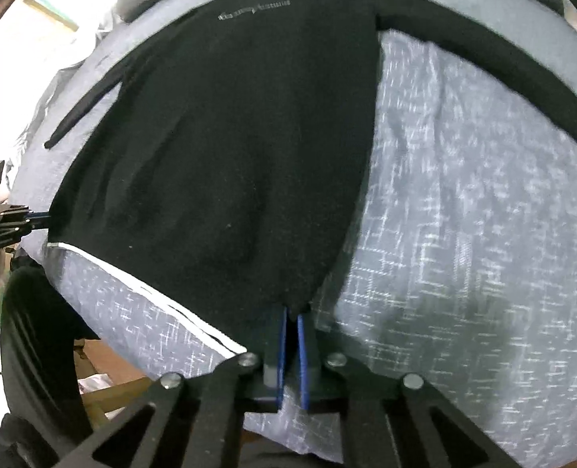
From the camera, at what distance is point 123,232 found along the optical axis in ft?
0.648

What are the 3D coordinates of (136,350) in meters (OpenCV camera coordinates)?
(-0.135, 0.100, 0.168)

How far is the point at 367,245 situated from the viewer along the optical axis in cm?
14.0

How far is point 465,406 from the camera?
0.086 meters

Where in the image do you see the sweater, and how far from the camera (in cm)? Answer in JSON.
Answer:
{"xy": [231, 155], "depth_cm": 18.5}

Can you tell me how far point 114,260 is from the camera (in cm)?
18.9

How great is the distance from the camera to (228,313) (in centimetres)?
14.6

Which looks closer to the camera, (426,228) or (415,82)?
(426,228)

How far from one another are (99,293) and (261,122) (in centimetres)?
23.3

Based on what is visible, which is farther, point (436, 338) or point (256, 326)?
point (256, 326)

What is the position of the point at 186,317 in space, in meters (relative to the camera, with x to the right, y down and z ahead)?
(-0.071, 0.057, 0.152)

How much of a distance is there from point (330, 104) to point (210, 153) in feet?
0.348

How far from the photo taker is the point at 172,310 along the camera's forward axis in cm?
15.7

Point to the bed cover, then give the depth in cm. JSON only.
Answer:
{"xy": [472, 235], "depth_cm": 12.0}

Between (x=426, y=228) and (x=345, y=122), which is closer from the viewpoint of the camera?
(x=426, y=228)

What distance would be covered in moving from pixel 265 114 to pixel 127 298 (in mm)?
201

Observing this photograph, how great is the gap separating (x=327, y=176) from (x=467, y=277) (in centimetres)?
10.8

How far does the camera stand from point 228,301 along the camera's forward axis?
0.487 ft

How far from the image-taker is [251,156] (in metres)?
0.178
